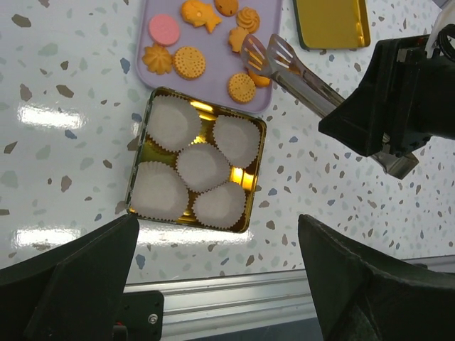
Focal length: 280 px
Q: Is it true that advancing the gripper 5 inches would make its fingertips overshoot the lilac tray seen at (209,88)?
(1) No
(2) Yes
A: 1
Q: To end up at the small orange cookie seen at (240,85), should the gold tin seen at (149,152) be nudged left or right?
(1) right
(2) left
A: 1
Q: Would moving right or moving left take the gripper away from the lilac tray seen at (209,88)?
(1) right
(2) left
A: 1
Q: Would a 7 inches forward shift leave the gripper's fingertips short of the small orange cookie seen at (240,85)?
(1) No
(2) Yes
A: 2
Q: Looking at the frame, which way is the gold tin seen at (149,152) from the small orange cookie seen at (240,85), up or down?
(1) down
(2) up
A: 1
